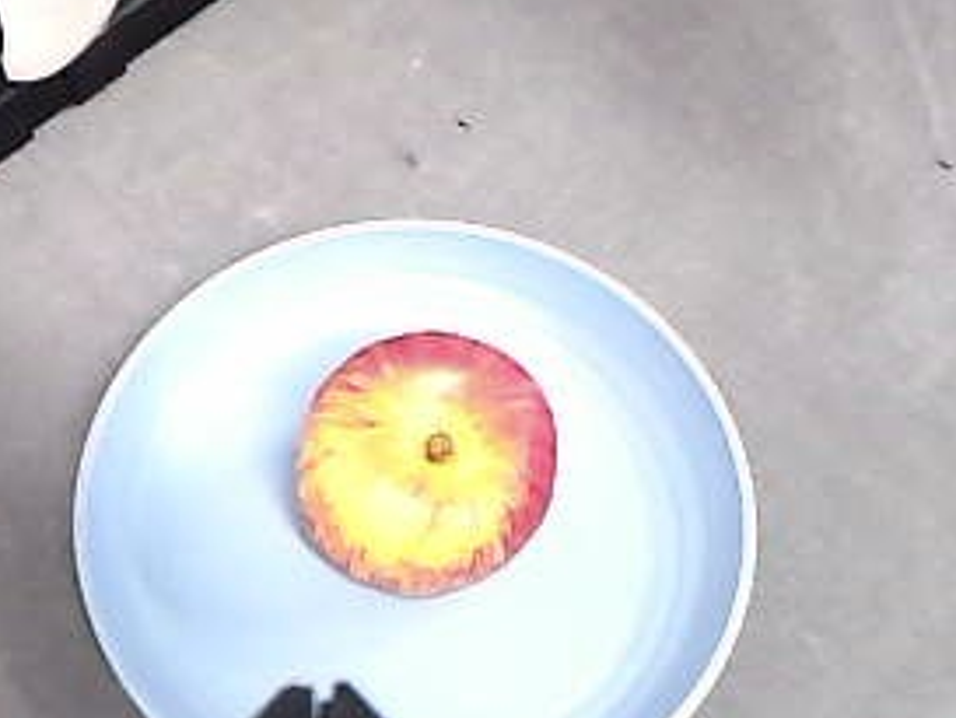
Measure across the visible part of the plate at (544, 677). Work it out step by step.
Real span ≈ 20.1 cm
Edges: (88, 442), (746, 582)
Span in the image = √((746 - 88)² + (582 - 442)²) = 673 px
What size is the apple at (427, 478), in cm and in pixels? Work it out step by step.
Real span ≈ 8.1 cm
Edges: (427, 334), (427, 593)
Span in the image = 593 - 334 = 259 px
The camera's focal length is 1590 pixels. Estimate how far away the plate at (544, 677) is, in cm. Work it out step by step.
Distance = focal length × real span / span in the image = 1590 × 20.1 / 673 = 47.5 cm
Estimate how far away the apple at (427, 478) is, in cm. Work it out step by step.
Distance = focal length × real span / span in the image = 1590 × 8.1 / 259 = 49.7 cm
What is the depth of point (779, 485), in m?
0.494
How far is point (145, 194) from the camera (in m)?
0.556
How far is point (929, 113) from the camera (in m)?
0.557
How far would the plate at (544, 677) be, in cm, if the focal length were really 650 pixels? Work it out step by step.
Distance = focal length × real span / span in the image = 650 × 20.1 / 673 = 19.4 cm
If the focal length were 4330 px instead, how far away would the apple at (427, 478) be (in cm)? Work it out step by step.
Distance = focal length × real span / span in the image = 4330 × 8.1 / 259 = 135.4 cm
